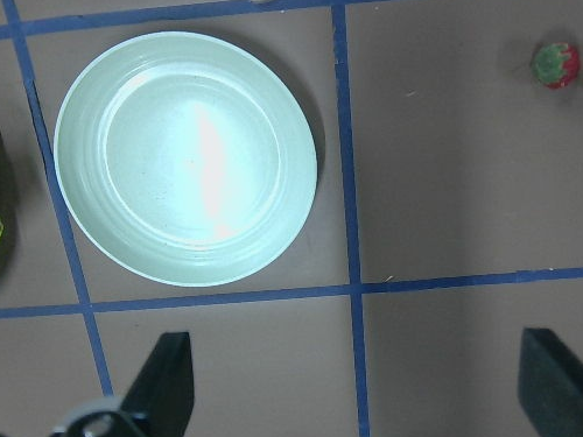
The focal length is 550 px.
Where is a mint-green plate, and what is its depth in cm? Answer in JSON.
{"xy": [185, 162], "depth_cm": 42.7}
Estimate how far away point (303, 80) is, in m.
0.41
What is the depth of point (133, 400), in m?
0.11
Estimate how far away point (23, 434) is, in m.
0.53
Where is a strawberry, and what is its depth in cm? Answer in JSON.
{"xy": [556, 64], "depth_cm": 37.8}
